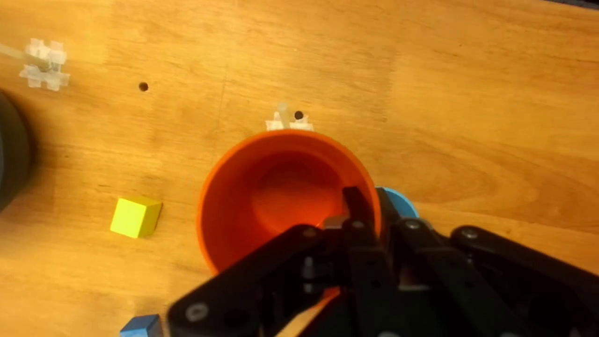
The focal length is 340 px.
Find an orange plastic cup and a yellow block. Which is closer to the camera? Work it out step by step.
Orange plastic cup: pixel (277, 179), depth ≈ 20.8 cm
Yellow block: pixel (138, 208), depth ≈ 33.3 cm
Comparison: 20.8 < 33.3
Answer: orange plastic cup
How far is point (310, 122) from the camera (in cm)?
35.2
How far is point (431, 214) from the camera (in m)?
0.364
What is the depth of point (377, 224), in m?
0.142
